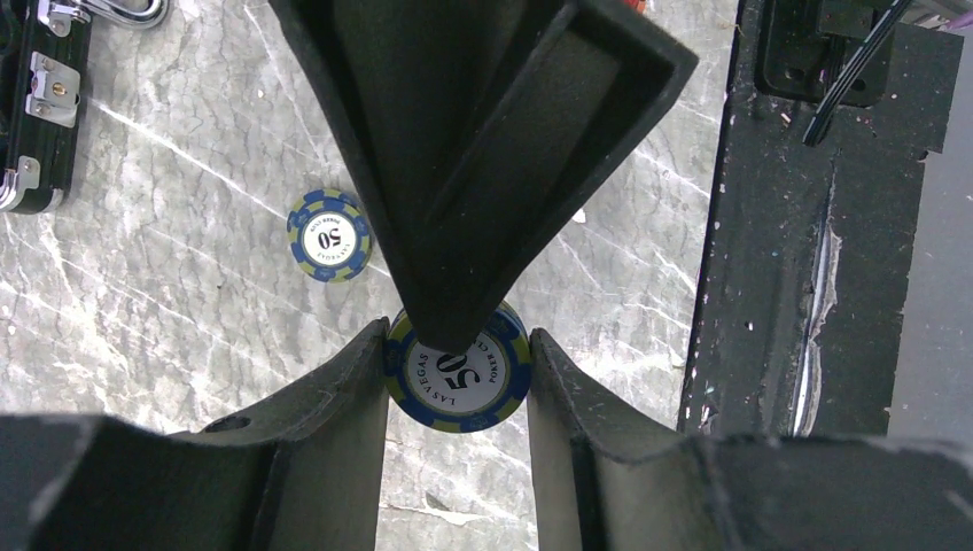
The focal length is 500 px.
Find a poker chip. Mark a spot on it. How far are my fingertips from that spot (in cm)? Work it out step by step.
Where the fingertips would meet: pixel (464, 336), depth ≈ 14.9 cm
Poker chip: pixel (329, 232), depth ≈ 25.2 cm
Forward = object depth − fingertip depth = 25.2 − 14.9 = 10.3 cm
Right of the fingertips ≈ -7.3 cm
Down from the fingertips ≈ -4.1 cm
Distance = √(forward² + right² + down²) = √(10.3² + (-7.3)² + (-4.1)²) = 13.3 cm
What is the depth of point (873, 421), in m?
0.277
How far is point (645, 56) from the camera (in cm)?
8.1
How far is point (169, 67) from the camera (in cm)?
25.9
